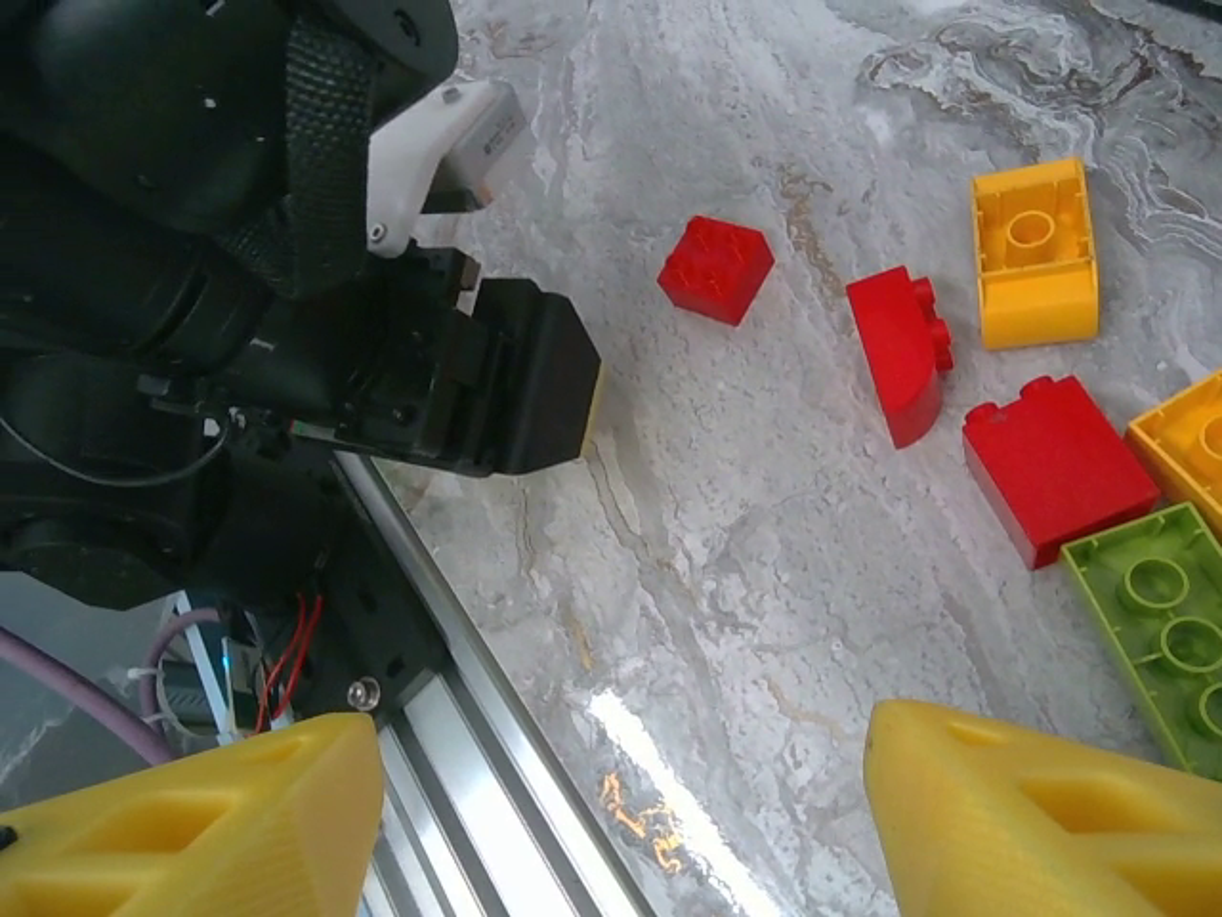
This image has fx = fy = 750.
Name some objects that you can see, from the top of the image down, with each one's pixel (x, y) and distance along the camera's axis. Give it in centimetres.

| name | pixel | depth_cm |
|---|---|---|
| yellow toy brick | [1037, 268] | 22.1 |
| red toy brick | [716, 270] | 27.8 |
| red toy brick | [905, 344] | 22.3 |
| red toy brick | [1049, 463] | 19.5 |
| green toy brick | [1152, 585] | 18.7 |

